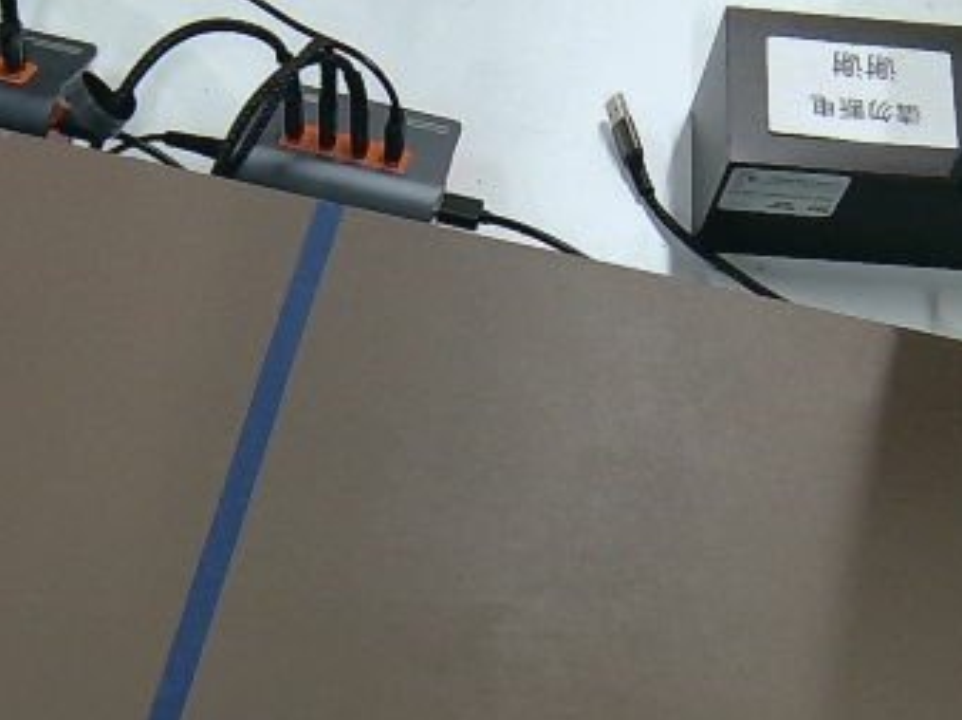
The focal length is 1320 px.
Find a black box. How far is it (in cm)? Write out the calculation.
Pixel: (880, 132)
Edges: (852, 260), (873, 22)
Size in the image = √((873 − 852)² + (260 − 22)²) = 239 px
Physical size ≈ 10.1 cm
Depth = focal length × physical size ÷ size in the image = 1320 × 10.1 ÷ 239 = 55.8 cm
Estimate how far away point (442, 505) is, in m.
0.448
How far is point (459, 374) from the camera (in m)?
0.464
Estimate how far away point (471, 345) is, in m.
0.468
